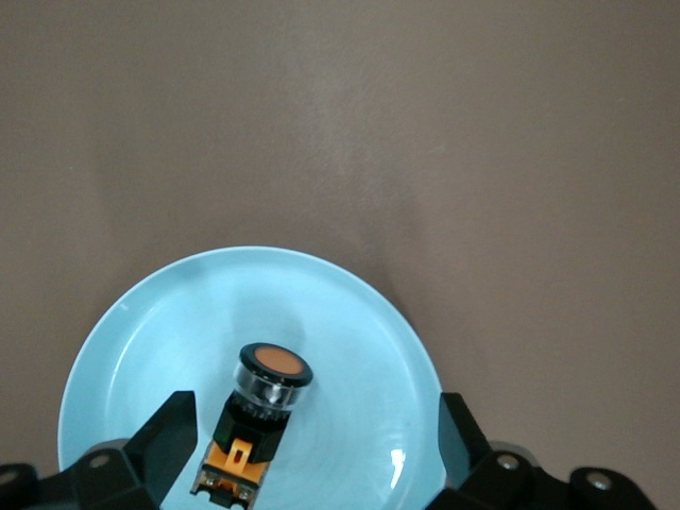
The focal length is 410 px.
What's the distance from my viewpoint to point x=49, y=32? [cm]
Point x=49, y=32 sits about 22 centimetres away.
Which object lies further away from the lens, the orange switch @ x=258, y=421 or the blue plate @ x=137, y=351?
The blue plate is further.
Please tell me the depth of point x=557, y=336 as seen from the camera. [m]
0.21 metres.
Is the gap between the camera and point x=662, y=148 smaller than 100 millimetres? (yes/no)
no
